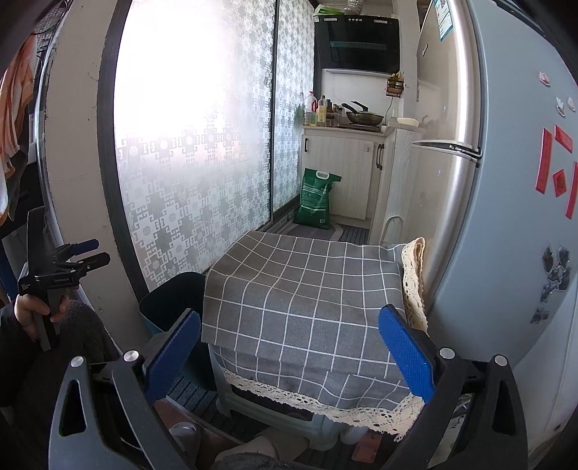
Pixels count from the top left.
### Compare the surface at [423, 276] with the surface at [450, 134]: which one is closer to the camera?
The surface at [450, 134].

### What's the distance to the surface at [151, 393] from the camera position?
Approximately 52mm.

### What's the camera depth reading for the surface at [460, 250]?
Approximately 244mm.

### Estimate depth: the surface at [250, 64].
Approximately 759mm.

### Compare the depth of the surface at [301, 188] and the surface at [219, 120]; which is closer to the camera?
The surface at [219, 120].

